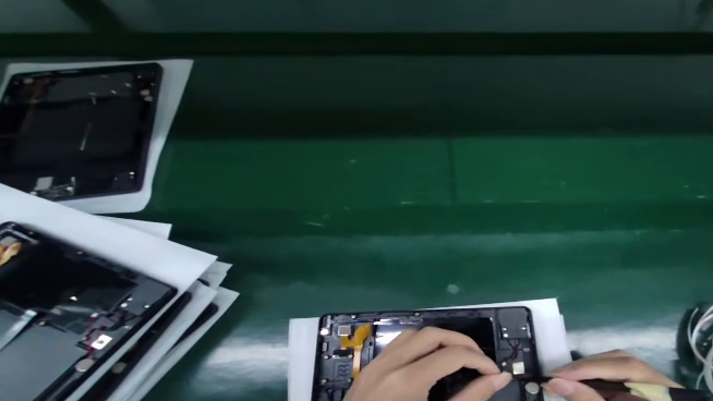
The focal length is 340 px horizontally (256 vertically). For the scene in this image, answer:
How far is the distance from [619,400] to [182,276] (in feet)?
1.080

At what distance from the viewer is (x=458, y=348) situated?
0.180m

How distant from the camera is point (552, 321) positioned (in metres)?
0.205

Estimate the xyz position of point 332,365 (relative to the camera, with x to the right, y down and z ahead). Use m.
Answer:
(-0.020, 0.153, 0.233)

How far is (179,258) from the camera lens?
0.976ft

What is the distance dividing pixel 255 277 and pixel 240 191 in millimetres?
120

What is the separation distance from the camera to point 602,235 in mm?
256

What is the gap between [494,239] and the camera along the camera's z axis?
28.1 cm

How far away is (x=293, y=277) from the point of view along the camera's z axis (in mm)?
313

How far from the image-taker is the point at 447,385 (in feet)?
0.643

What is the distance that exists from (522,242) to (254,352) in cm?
24.8

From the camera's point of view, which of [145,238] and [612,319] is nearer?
[612,319]

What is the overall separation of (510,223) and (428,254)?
0.085 metres

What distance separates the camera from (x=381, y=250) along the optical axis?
30.6 cm

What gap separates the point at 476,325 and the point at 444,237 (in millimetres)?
110

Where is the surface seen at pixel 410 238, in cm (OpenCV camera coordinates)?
(4.7, 4.3, 30.5)

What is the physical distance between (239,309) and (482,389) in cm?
21.7

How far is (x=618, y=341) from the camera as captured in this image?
0.197m

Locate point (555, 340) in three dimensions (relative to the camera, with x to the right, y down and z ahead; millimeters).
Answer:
(137, 129, 196)

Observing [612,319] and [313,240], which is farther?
[313,240]
